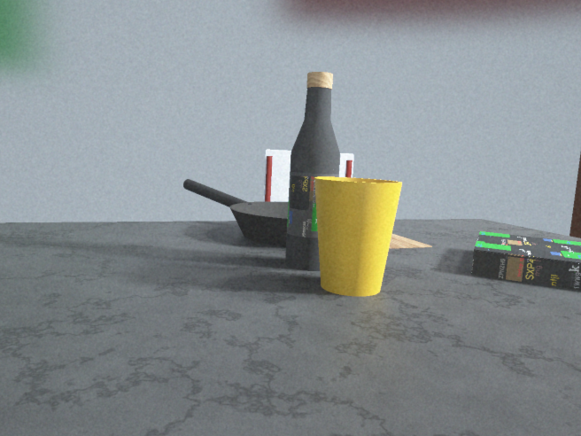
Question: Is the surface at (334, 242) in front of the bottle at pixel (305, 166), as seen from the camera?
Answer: yes

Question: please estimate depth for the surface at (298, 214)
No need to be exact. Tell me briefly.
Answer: Looks like 531 millimeters.

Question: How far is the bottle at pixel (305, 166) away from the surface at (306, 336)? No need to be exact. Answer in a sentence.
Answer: It comes to 233 millimeters.

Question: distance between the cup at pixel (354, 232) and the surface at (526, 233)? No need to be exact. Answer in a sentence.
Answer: It comes to 652 millimeters.

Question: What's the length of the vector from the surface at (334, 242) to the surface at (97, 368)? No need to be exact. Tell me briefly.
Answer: roughly 240 millimeters

